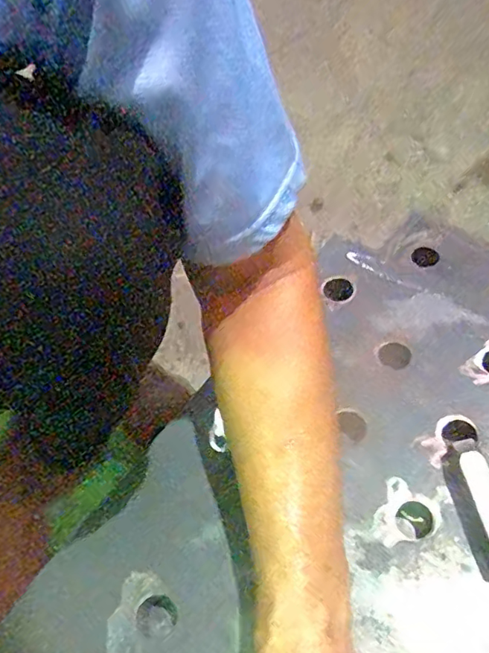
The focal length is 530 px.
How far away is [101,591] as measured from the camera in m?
0.321

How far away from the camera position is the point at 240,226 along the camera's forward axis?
0.266 metres

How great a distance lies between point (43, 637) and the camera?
308 millimetres

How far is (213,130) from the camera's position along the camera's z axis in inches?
9.29

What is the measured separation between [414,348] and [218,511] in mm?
189

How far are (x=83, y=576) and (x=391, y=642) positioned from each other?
192mm

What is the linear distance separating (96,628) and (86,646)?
0.42 inches

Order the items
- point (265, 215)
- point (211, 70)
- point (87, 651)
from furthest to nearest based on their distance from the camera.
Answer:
point (87, 651)
point (265, 215)
point (211, 70)

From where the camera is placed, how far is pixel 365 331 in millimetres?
408

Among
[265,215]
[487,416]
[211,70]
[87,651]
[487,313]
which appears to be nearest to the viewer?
[211,70]

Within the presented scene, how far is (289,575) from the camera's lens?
0.257 m

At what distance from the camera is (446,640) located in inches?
10.78

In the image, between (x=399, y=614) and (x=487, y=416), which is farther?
(x=487, y=416)

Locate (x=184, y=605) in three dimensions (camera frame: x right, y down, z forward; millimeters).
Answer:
(-37, 170, 310)

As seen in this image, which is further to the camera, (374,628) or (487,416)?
(487,416)

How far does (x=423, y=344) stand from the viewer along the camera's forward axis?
0.395 meters

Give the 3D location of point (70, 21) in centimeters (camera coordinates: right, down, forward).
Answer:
(-5.5, -9.8, 19.5)

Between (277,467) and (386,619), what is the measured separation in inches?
4.62

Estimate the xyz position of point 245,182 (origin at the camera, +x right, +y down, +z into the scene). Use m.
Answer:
(0.002, -0.066, 0.259)

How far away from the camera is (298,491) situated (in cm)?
27.3

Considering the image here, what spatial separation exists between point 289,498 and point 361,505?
0.272 ft

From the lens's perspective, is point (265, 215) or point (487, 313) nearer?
point (265, 215)

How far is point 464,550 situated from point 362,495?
7.2 cm
